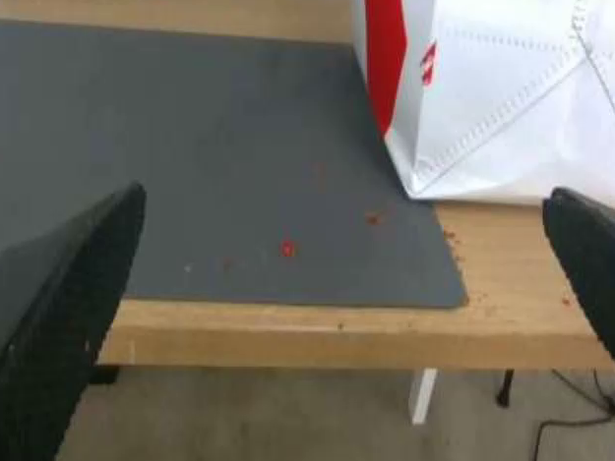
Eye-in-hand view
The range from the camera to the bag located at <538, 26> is 30 cm.
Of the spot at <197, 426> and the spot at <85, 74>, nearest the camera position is the spot at <85, 74>.
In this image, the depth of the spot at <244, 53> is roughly 56 cm.
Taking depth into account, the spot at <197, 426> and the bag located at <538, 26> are 105 cm apart.
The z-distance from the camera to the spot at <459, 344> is 26 cm.
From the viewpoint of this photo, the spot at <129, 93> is 45 cm away.
